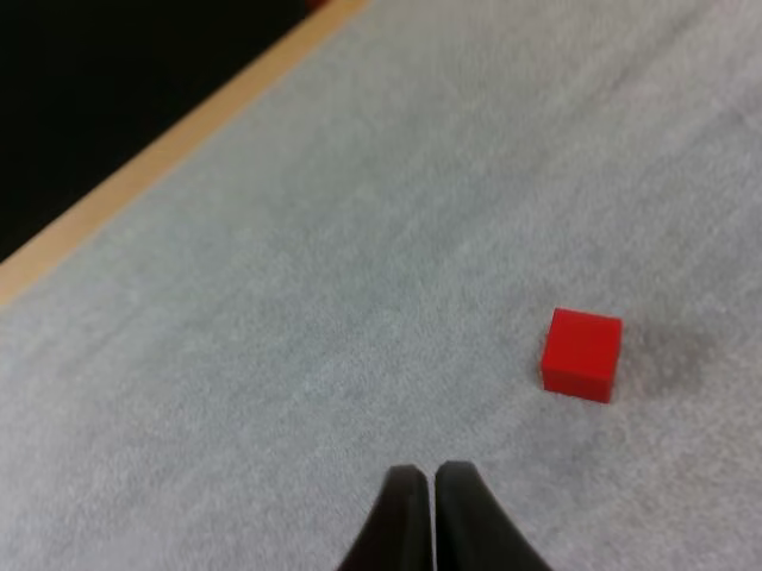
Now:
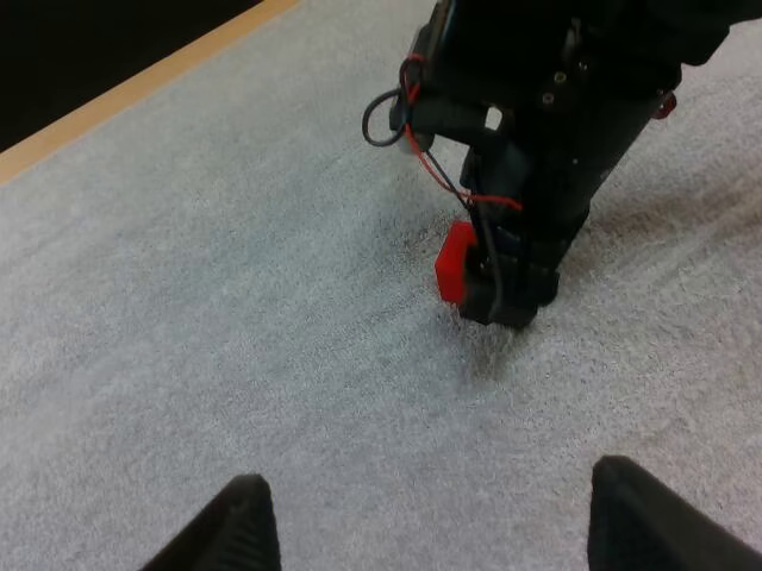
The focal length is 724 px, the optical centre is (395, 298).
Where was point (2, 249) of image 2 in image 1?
[64, 345]
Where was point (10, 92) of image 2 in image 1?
[39, 153]
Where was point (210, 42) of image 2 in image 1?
[248, 85]
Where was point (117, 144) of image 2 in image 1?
[166, 215]
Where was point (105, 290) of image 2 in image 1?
[180, 390]
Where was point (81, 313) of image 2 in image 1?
[159, 418]
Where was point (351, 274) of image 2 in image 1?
[440, 361]
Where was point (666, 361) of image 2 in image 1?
out of view
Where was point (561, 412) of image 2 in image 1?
[692, 521]
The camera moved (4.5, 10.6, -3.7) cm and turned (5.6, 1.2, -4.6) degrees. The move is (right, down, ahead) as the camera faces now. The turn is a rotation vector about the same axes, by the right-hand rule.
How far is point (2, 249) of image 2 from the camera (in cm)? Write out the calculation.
Match in image 1: (64, 345)
Lens distortion: small
With the camera's turn undone = (64, 345) rotated by (-5.6, -1.2, 4.6) degrees = (37, 389)
Parallax in y = 389 - 249 = 140 px
Pixels from centre = 389 - 298 = 91 px
Depth = (focal length * move down - pixels from centre * move ahead) / parallax = (724 * 10.6 - 91 * (-3.7)) / 140 = (7674.4 - (-336.7)) / 140 = 8011.1 / 140 = 57.2 cm
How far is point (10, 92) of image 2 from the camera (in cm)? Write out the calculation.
Match in image 1: (39, 153)
Lens distortion: small
With the camera's turn undone = (39, 153) rotated by (-5.6, -1.2, 4.6) degrees = (36, 196)
Parallax in y = 196 - 92 = 104 px
Pixels from centre = 196 - 298 = -102 px
Depth = (focal length * move down - pixels from centre * move ahead) / parallax = (724 * 10.6 - (-102) * (-3.7)) / 104 = (7674.4 - 377.4) / 104 = 7297 / 104 = 70.2 cm
